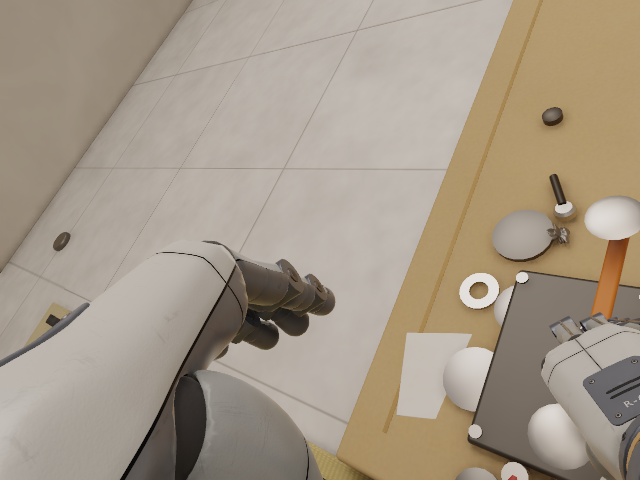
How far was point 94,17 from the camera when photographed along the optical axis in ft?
6.987

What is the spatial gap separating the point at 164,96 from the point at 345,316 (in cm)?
152.0

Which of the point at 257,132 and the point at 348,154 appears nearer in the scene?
the point at 348,154

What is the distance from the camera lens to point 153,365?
0.088 meters

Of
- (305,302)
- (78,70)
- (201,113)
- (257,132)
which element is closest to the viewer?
(305,302)

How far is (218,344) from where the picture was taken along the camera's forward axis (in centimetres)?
11.6

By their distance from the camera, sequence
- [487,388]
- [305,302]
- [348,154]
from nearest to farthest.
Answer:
[305,302], [487,388], [348,154]

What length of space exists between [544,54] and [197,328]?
0.914 meters

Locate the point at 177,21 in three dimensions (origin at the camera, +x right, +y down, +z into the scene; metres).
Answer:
(-0.746, -1.144, 2.430)

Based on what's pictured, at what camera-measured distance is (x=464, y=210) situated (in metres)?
0.753

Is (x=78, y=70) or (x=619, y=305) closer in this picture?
(x=619, y=305)

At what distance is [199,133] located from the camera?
1.593 m

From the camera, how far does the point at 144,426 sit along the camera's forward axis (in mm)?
78

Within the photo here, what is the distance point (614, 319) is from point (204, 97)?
1637mm

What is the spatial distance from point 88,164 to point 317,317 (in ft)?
5.342

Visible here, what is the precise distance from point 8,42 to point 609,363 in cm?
234.8

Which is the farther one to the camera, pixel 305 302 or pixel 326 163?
pixel 326 163

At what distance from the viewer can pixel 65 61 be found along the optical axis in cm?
206.0

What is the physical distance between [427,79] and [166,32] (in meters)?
1.821

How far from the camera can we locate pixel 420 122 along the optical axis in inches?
39.68

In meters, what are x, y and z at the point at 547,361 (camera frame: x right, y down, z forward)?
(0.146, 0.078, 0.297)

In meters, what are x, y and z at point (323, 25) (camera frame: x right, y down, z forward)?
(0.011, -0.691, 1.496)

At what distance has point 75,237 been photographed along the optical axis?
172.2 cm
